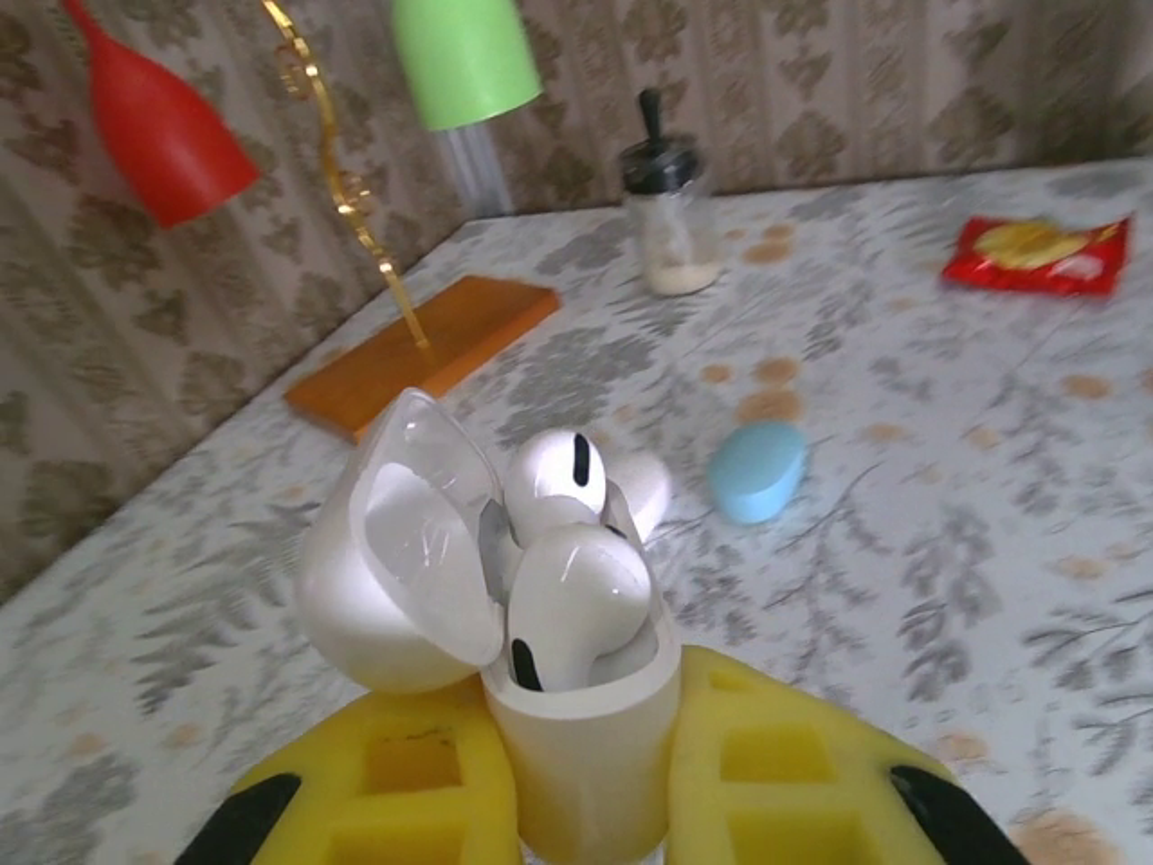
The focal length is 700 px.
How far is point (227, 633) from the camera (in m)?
0.39
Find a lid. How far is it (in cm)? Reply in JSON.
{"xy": [388, 568], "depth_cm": 6.3}
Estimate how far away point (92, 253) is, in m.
0.51
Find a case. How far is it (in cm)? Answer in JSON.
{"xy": [591, 712], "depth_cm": 6.4}
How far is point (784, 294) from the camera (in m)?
0.52
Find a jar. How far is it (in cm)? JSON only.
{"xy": [667, 217], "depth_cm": 52.6}
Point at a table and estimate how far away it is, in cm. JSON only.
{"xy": [937, 541], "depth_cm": 31.3}
